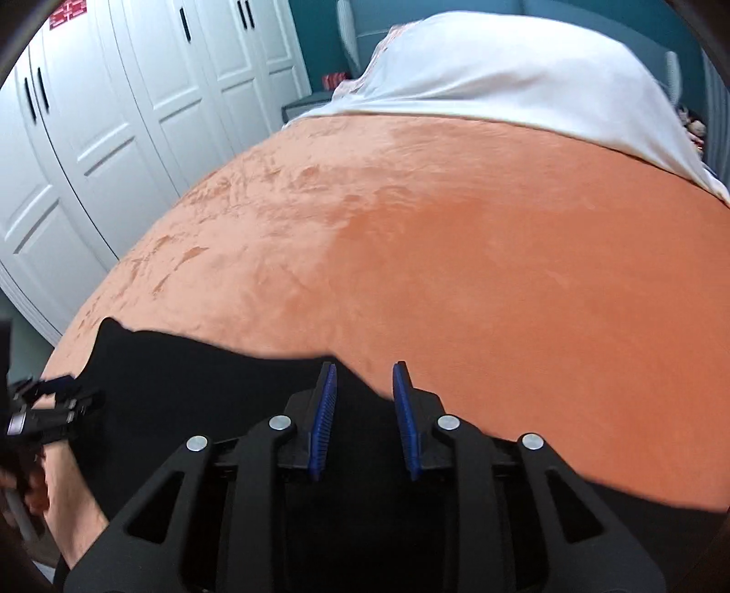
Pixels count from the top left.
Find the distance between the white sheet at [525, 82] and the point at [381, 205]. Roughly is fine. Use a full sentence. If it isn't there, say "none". As the crow flies, the white sheet at [525, 82] to the point at [381, 205] is 0.63 m.
